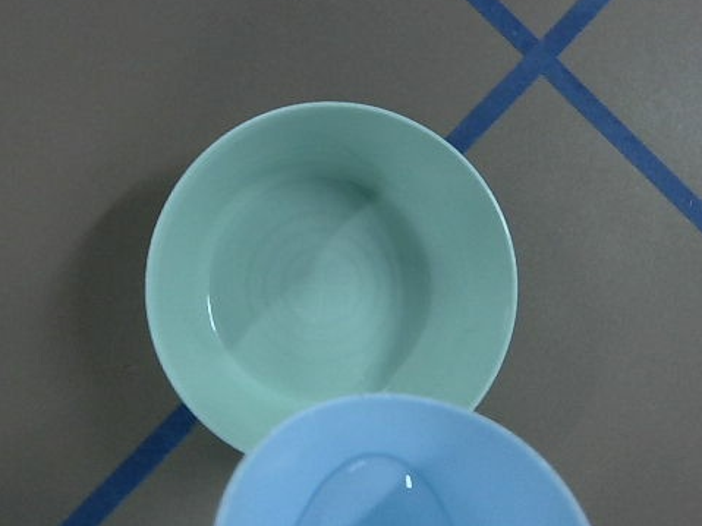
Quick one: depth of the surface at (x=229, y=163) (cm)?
I'd estimate 22.6 cm.
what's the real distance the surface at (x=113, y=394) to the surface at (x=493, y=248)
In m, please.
I'd say 0.146 m.
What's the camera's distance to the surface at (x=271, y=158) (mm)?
It's roughly 240 mm from the lens.
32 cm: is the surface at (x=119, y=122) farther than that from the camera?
no
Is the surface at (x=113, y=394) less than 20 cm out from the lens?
no
